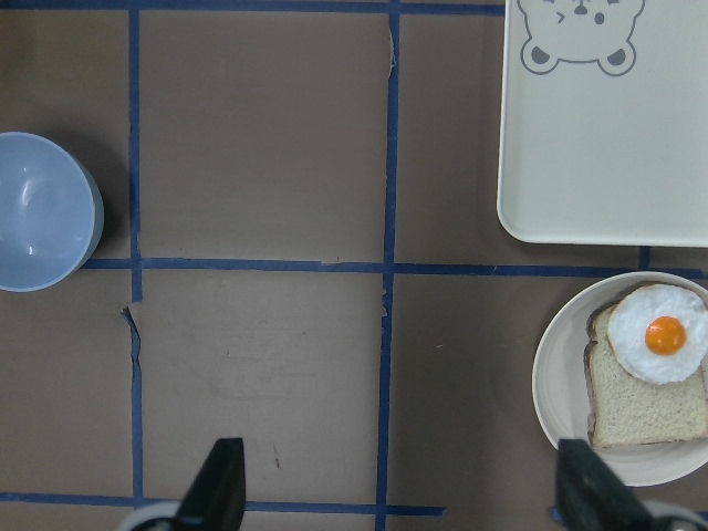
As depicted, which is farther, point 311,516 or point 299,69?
point 311,516

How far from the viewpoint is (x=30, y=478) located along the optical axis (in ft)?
1.656

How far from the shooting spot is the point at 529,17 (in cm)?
46.5

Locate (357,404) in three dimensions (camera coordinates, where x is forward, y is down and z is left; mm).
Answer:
(495, 132, -1)

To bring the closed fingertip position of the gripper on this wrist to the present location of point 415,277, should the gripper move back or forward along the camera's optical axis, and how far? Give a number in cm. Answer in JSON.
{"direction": "forward", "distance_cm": 32.5}

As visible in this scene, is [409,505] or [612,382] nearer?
[612,382]

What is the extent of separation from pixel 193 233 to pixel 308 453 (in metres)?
0.238

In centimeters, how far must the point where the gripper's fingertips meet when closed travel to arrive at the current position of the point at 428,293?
33.2

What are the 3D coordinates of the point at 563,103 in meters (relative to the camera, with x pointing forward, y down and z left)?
(0.470, -0.150, -0.189)

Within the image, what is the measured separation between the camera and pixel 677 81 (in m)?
0.467

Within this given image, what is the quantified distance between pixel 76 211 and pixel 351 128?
0.880 ft

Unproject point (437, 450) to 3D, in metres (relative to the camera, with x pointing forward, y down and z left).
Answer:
(0.497, 0.178, -0.078)

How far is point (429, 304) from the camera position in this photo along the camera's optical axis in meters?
0.487

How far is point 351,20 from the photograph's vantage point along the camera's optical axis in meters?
0.469

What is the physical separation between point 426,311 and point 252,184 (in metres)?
0.203

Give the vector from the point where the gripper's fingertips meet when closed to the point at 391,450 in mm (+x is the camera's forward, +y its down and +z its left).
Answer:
(338, 120, -21)

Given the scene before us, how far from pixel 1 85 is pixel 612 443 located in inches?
25.94

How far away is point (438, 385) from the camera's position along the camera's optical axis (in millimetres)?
493

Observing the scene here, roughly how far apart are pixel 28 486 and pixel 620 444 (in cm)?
57.2

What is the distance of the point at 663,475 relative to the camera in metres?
0.471

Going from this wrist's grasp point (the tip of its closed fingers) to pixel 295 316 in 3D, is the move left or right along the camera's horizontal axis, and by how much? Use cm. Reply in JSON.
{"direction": "left", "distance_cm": 7.1}

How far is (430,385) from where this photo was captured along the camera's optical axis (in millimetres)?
493

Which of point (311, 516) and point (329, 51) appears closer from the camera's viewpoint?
point (329, 51)

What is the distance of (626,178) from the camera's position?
0.474 m

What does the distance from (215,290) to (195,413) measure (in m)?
0.122
